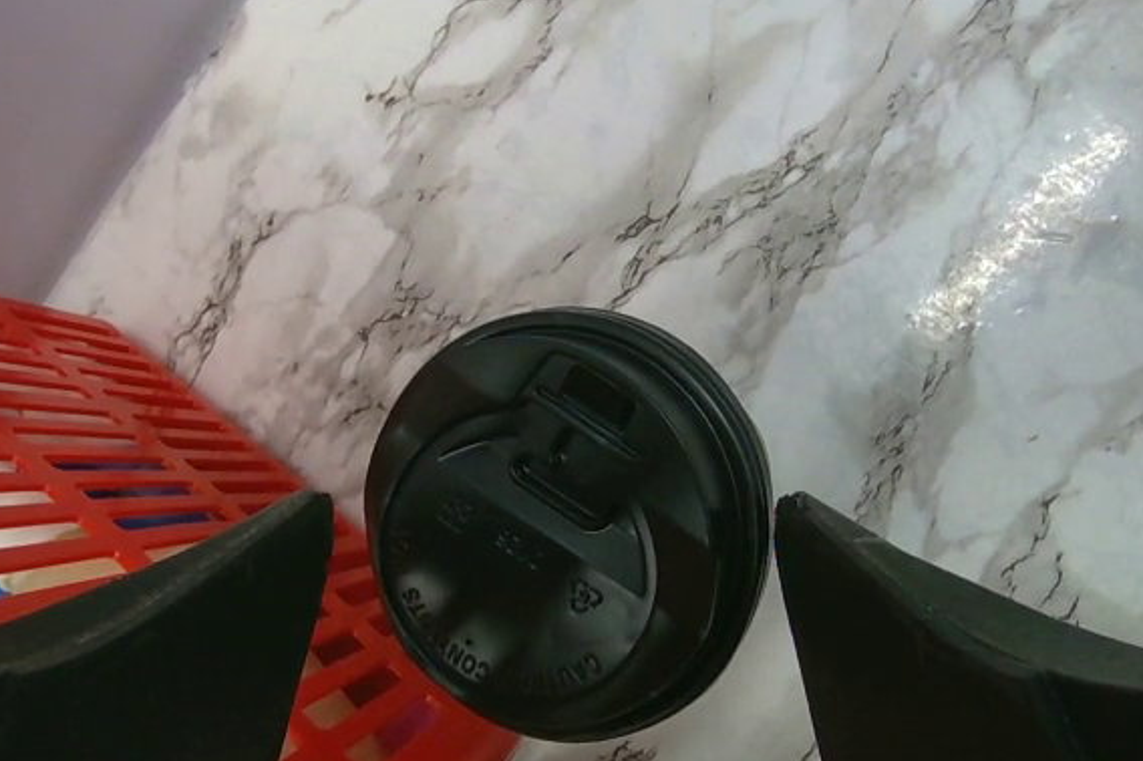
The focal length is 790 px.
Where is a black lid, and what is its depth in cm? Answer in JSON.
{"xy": [568, 486], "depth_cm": 13.8}
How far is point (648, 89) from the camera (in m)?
0.267
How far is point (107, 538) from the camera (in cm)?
20.0
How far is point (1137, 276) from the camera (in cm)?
21.8
